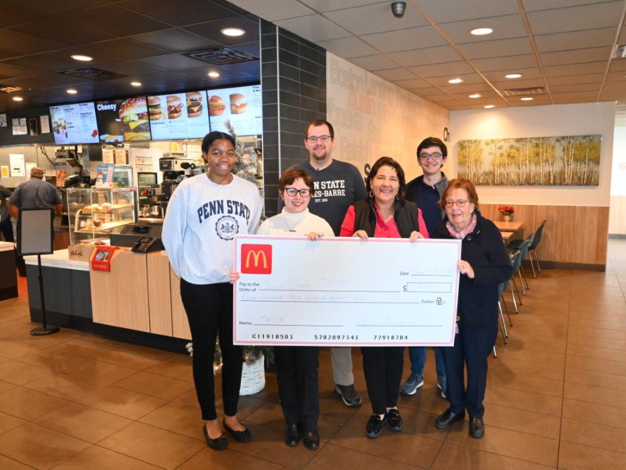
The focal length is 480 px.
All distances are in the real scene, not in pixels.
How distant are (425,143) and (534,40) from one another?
2.22 m

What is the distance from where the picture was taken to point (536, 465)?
2.63 metres

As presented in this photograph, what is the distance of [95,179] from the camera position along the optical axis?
8.44 meters

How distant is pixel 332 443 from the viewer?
2840 millimetres

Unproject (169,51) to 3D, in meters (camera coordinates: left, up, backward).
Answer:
(1.50, 1.91, -5.00)

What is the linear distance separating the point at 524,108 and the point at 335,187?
23.2 feet

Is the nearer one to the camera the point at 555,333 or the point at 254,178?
the point at 254,178

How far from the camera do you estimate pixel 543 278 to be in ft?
25.4

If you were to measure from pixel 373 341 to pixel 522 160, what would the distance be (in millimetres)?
7420

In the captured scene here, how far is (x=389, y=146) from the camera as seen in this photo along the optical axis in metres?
6.46

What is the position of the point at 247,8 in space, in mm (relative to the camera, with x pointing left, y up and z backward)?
(500, 1730, -3664)

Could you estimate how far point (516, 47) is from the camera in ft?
15.6

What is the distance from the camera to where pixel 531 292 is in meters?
6.77

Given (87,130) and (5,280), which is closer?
(5,280)

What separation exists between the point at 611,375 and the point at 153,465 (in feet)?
11.5

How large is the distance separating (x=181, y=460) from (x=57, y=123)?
23.6 ft

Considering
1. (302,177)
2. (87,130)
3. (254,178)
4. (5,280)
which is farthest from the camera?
(87,130)

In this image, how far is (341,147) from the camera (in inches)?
205

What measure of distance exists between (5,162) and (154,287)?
25.3 feet

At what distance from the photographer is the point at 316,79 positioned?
470cm

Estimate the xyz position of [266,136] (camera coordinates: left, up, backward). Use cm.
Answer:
(42, 88, -429)

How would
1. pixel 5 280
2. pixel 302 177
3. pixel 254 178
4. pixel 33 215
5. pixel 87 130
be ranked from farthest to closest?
pixel 87 130, pixel 5 280, pixel 33 215, pixel 254 178, pixel 302 177
